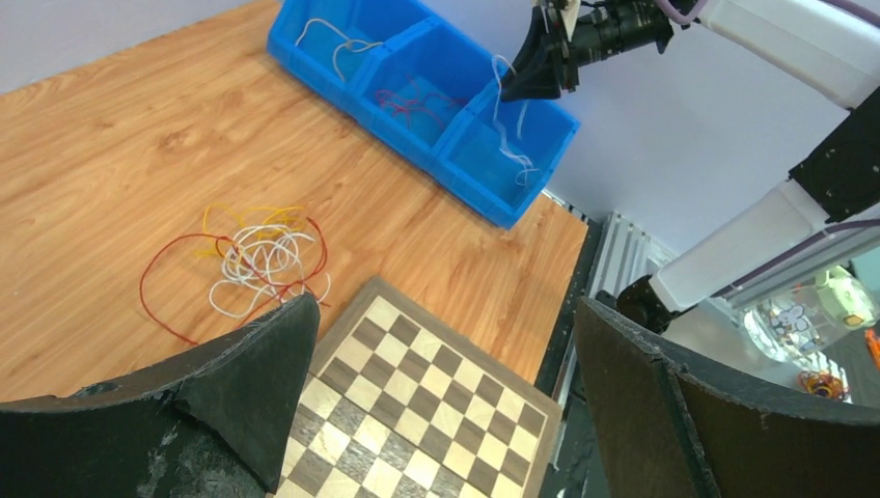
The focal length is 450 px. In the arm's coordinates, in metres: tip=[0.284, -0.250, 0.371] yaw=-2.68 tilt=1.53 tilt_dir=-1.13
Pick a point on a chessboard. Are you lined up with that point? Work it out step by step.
Chessboard: pixel (422, 422)
Going straight down, the gripper lands at: (307, 479)
Error right in the picture ~ 0.108 m
Error up in the picture ~ 0.062 m
Picture right, in the arm's axes = (cos(yaw), sin(yaw)) = (cos(-2.68), sin(-2.68)) = (-0.895, -0.445)
Picture up, in the arm's axes = (-sin(yaw), cos(yaw)) = (0.445, -0.895)
Move = error right * picture right + error up * picture up = 0.108 * (-0.895, -0.445) + 0.062 * (0.445, -0.895) = (-0.069, -0.104) m
New position = tip + move = (0.284, -0.250) + (-0.069, -0.104) = (0.215, -0.354) m
Length of the move = sqrt((-0.069)**2 + (-0.104)**2) = 0.125 m
Lined up (within 0.02 m)? 0.125 >= 0.02, so no
